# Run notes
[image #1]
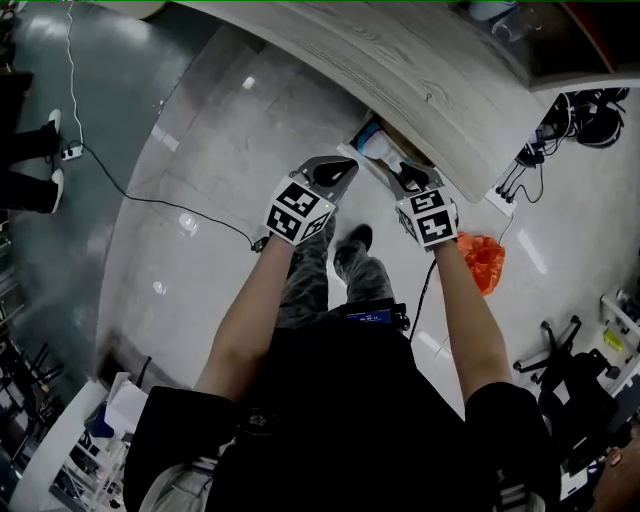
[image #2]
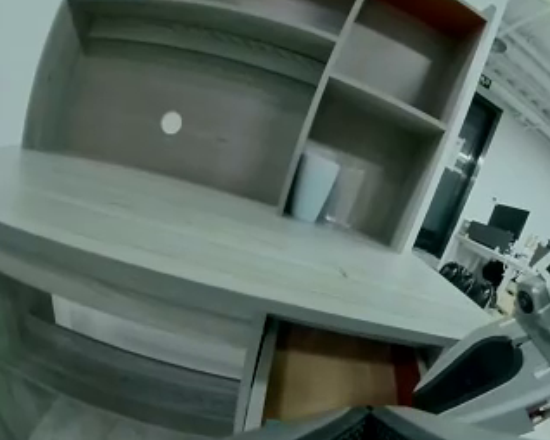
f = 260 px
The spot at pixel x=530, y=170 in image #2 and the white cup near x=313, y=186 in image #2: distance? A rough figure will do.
440cm.
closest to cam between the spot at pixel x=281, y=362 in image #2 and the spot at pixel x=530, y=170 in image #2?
The spot at pixel x=281, y=362 in image #2.
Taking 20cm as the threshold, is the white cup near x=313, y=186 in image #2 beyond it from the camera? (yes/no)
Yes.
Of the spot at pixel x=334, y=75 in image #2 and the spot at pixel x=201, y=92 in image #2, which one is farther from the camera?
The spot at pixel x=201, y=92 in image #2.
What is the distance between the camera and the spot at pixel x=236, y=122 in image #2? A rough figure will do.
61cm.
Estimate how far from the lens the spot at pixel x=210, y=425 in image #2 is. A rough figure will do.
48cm.
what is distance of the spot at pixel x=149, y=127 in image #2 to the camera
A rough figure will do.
63cm.
